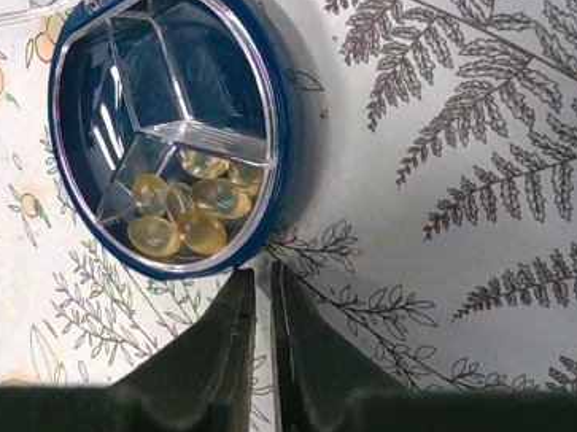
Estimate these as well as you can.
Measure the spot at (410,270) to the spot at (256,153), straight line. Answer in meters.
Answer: Close to 0.041 meters.
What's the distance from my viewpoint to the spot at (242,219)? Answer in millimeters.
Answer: I'd say 139 millimeters.
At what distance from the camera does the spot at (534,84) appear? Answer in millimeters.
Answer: Roughly 113 millimeters from the viewpoint.
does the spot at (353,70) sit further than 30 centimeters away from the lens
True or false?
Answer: False.
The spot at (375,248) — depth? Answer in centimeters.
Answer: Depth: 13.8 centimeters.
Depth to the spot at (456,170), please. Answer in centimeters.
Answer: The spot at (456,170) sits about 12.4 centimeters away.
